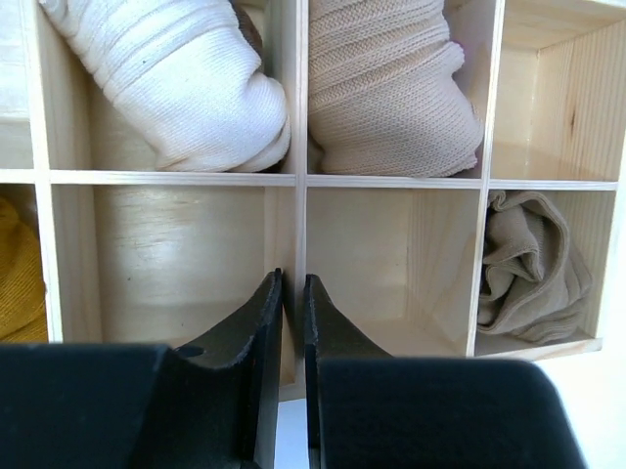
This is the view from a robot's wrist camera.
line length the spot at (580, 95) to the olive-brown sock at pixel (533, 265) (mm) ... 97
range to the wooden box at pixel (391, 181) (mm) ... 137
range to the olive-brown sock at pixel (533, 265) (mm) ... 157
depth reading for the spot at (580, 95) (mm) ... 188
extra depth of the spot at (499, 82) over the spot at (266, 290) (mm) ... 82
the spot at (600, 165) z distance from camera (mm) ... 180
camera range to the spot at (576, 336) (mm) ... 179
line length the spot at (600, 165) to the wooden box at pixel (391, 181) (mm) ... 118
